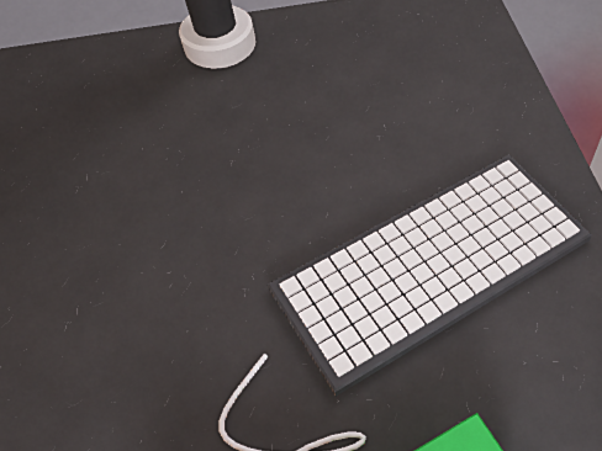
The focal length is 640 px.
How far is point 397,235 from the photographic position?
63.6 centimetres

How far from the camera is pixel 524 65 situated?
78.1 centimetres

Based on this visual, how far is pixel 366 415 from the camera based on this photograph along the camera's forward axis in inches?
21.70

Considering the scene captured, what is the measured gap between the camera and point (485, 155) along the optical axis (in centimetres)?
70.4

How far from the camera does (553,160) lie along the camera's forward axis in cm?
68.9

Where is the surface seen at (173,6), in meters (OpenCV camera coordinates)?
(-0.426, -0.741, 2.231)

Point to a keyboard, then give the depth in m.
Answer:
[423, 270], 0.609 m

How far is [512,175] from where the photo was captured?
0.662 meters

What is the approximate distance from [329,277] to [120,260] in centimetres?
22.1

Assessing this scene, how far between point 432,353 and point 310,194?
0.738ft

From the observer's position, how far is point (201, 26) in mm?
807

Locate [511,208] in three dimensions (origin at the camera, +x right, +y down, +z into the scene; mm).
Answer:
(216, -17, 638)

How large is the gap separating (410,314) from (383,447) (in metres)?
0.121

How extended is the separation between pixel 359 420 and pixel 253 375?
4.14 inches

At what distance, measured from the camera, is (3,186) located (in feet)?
2.484
